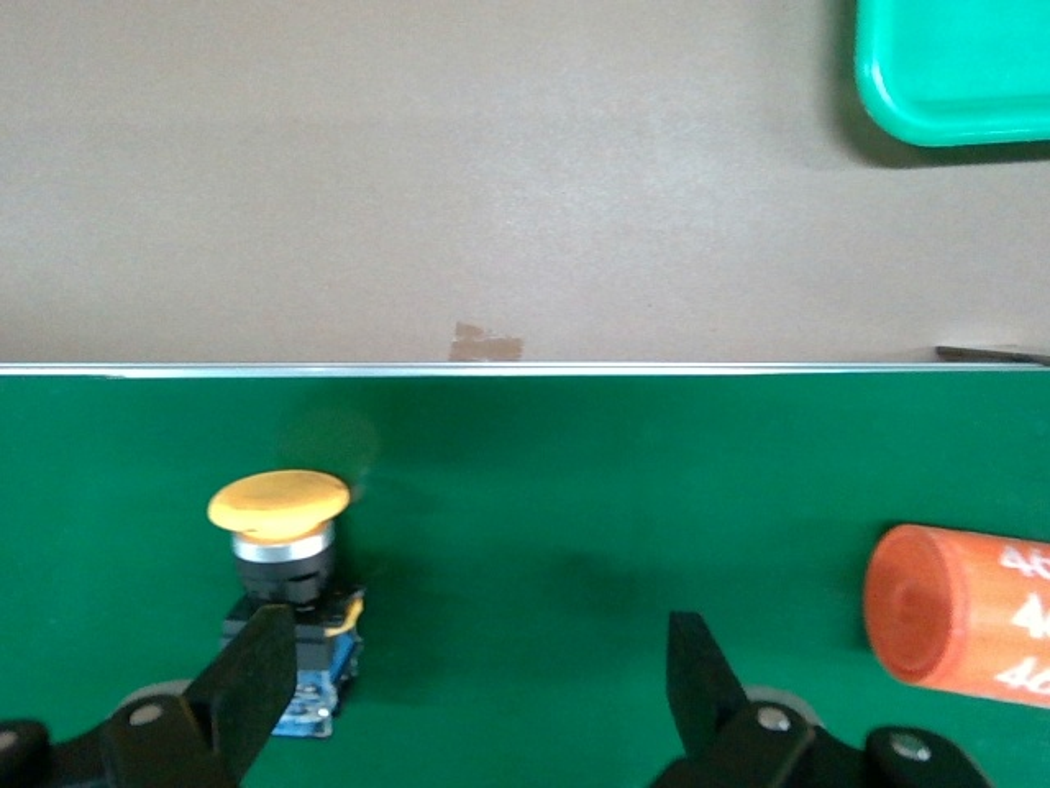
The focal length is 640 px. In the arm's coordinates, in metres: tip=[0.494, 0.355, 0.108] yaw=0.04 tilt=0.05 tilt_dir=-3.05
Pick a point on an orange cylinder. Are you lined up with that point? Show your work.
Orange cylinder: at (957, 600)
Where the gripper would land: (500, 563)
Offset right in the picture ~ 0.130 m
Offset up in the picture ~ 0.000 m
Picture right, in the arm's axes = (cos(yaw), sin(yaw)) = (cos(0.04), sin(0.04)) = (0.999, 0.040)
Picture up, in the arm's axes = (-sin(yaw), cos(yaw)) = (-0.040, 0.999)
Move = offset right * picture right + offset up * picture up = 0.130 * (0.999, 0.040) + 0.000 * (-0.040, 0.999) = (0.130, 0.005) m
New position = tip + move = (0.494, 0.355) + (0.130, 0.005) = (0.624, 0.360) m
Length of the move = sqrt(0.130**2 + 0.005**2) = 0.130 m
Lined up (within 0.02 m)? 0.130 >= 0.02, so no
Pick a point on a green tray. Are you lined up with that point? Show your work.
Green tray: at (954, 73)
Where the gripper would land: (500, 563)
Offset right in the picture ~ 0.173 m
Offset up in the picture ~ 0.172 m
Picture right, in the arm's axes = (cos(yaw), sin(yaw)) = (cos(0.04), sin(0.04)) = (0.999, 0.040)
Picture up, in the arm's axes = (-sin(yaw), cos(yaw)) = (-0.040, 0.999)
Move = offset right * picture right + offset up * picture up = 0.173 * (0.999, 0.040) + 0.172 * (-0.040, 0.999) = (0.166, 0.179) m
New position = tip + move = (0.494, 0.355) + (0.166, 0.179) = (0.660, 0.534) m
Length of the move = sqrt(0.166**2 + 0.179**2) = 0.244 m
Lined up (within 0.02 m)? 0.244 >= 0.02, so no
